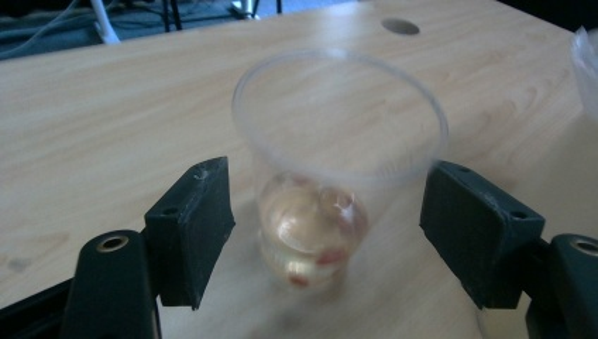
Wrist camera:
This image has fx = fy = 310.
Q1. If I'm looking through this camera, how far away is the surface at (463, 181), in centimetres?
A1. 9 cm or so.

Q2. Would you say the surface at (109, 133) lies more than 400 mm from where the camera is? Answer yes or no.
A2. no

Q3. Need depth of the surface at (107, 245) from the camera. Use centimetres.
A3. The camera is 7 cm from the surface at (107, 245).

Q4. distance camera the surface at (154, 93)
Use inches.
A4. 10 in, roughly.

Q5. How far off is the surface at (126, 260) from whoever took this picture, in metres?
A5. I'd estimate 0.06 m.

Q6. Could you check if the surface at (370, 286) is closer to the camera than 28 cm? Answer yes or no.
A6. yes

